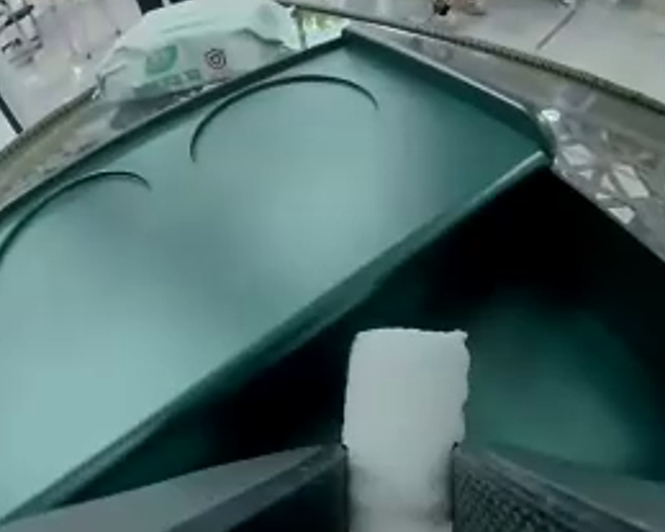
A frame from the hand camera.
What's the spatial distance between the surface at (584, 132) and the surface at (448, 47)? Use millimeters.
169

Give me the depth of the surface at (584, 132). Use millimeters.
253

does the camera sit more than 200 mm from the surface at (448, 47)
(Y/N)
Y

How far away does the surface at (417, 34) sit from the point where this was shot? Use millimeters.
365

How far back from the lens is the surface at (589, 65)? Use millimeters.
1469

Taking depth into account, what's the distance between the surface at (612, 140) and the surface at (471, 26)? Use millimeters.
2025

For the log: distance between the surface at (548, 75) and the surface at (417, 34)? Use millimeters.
149

